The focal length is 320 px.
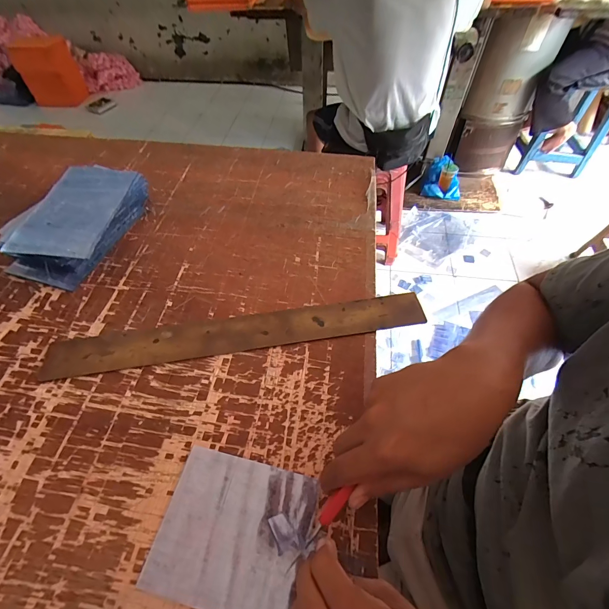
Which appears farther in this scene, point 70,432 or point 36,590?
point 70,432

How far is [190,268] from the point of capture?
1.441 feet

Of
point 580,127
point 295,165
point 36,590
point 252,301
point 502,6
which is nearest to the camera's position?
point 36,590

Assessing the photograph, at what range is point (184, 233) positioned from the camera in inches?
18.88

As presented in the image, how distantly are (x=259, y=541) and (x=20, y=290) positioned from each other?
42.1 cm

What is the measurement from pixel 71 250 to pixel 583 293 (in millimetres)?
563

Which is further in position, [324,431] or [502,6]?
[502,6]

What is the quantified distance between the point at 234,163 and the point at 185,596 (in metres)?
0.584

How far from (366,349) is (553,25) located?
7.054ft

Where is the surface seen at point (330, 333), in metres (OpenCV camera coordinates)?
(0.031, 0.034, 0.382)

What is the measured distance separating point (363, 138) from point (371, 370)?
3.369 feet

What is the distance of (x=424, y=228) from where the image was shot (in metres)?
1.815

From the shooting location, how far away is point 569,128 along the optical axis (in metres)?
1.887

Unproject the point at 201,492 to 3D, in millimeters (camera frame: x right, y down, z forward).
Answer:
(-91, 166, 287)

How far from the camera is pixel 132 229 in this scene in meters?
0.482

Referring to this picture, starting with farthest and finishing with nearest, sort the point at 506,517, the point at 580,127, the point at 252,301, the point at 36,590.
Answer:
the point at 580,127 → the point at 252,301 → the point at 506,517 → the point at 36,590

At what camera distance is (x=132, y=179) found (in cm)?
47.1

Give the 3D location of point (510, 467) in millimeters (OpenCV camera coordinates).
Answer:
(203, 160, 319)

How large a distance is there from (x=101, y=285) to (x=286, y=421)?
0.302 meters

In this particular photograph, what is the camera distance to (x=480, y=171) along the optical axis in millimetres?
2088

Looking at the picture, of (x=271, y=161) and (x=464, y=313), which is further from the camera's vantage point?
(x=464, y=313)

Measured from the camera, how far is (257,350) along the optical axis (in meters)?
0.370

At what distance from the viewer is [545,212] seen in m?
1.922
